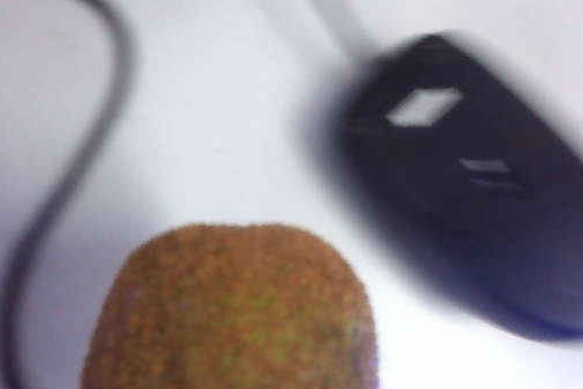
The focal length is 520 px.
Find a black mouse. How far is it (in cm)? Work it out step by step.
Pixel: (447, 153)
Edge pixels: (442, 249), (552, 129)
Apparent size = √((552 - 442)² + (249 - 129)²) = 163 px
Real size ≈ 4.8 cm
Depth = focal length × real size / apparent size = 520 × 4.8 / 163 = 15.3 cm
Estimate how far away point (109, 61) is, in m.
0.173
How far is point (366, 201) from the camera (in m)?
0.164
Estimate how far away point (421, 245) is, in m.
0.156
